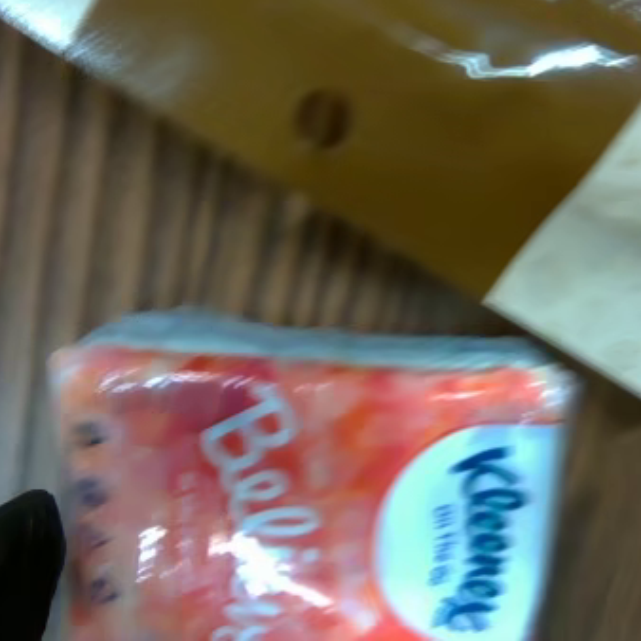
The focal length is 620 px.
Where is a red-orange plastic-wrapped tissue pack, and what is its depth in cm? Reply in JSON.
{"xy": [315, 469], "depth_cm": 8.6}
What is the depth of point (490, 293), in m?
0.092
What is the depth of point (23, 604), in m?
0.085
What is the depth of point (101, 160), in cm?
10.6
